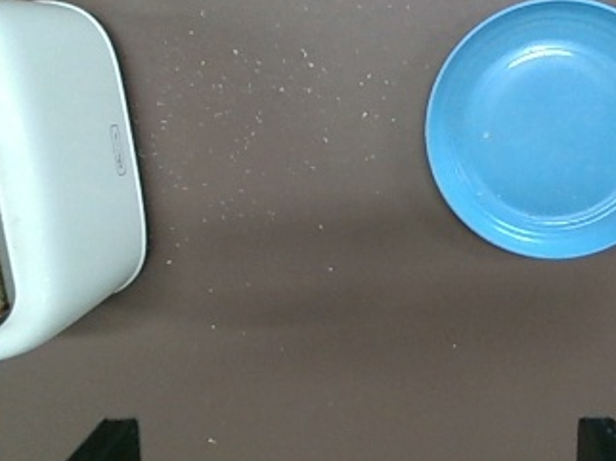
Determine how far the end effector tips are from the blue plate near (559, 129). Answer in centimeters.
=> 43.6 cm
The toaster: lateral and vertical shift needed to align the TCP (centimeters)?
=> left 20.7 cm; up 4.1 cm
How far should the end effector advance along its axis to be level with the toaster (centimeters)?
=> 29.6 cm
